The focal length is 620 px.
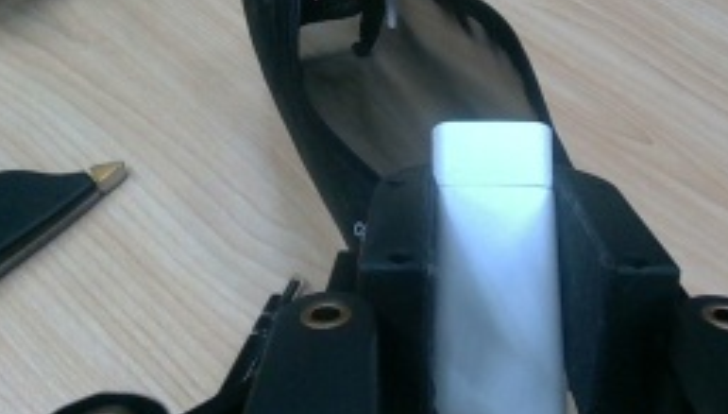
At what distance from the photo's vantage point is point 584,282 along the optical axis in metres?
0.080

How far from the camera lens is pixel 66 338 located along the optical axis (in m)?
0.237

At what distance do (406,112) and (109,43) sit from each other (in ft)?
0.513

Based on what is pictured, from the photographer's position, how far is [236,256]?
0.839 ft

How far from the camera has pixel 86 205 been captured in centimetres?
26.4

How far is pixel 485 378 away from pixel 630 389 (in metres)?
0.020

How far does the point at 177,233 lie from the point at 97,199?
3.7 cm

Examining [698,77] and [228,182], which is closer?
[228,182]

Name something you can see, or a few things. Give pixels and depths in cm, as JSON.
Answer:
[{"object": "flat silvery-white bar", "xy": [491, 265], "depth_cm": 9.4}]

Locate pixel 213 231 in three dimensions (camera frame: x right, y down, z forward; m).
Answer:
(-0.061, 0.010, 0.263)

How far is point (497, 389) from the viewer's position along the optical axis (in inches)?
3.43

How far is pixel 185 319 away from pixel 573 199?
185 mm

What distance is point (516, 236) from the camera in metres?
0.095

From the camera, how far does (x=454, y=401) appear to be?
0.087 metres

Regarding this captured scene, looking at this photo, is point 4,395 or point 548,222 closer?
point 548,222

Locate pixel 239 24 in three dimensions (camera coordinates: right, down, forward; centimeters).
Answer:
(-6.5, -9.8, 33.5)

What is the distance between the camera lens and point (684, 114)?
30.2 cm

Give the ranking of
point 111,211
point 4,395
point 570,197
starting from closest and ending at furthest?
point 570,197
point 4,395
point 111,211
